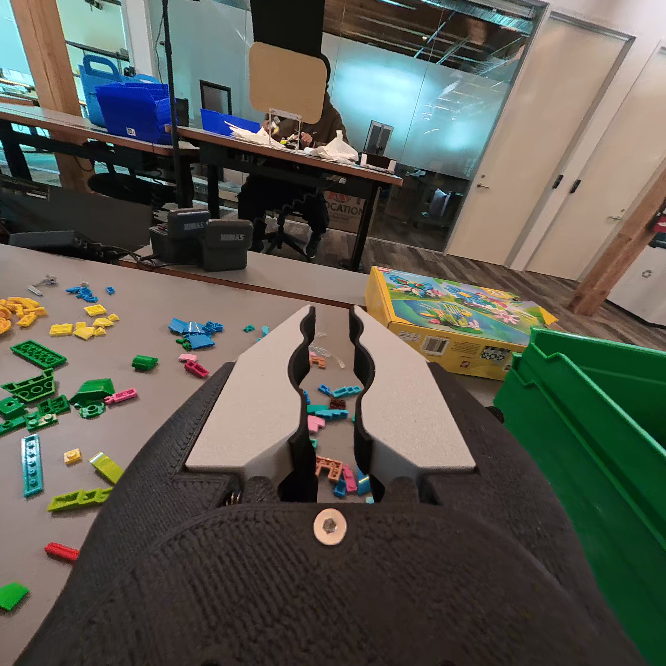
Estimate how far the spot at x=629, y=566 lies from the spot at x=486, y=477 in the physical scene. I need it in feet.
0.5
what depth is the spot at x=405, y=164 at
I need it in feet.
11.1
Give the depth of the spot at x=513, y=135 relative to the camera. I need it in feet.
10.5
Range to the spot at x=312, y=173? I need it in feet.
5.1
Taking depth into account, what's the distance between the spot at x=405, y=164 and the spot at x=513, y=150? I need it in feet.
4.1
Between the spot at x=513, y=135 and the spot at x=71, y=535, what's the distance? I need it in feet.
14.6
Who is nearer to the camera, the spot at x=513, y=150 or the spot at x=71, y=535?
spot at x=71, y=535
